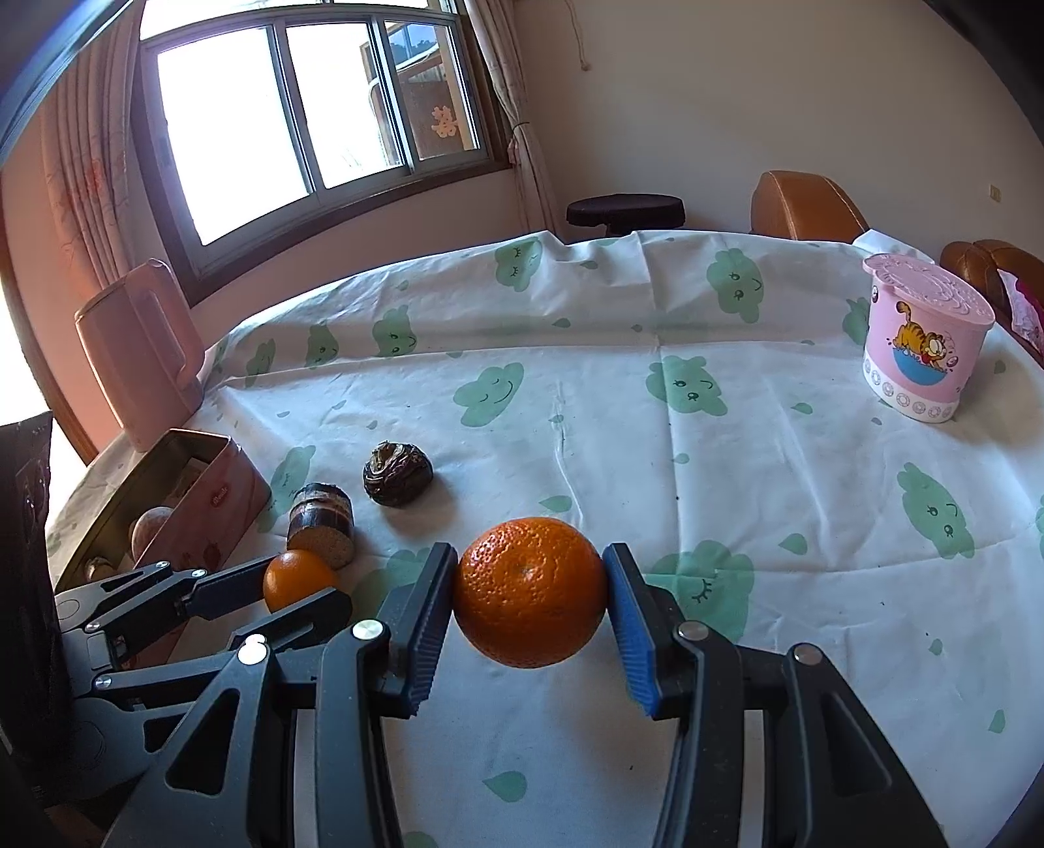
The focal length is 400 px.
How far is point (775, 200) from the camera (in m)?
0.90
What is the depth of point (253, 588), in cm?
14.2
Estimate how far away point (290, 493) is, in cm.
22.0
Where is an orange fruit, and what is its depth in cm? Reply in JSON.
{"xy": [530, 590], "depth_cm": 9.8}
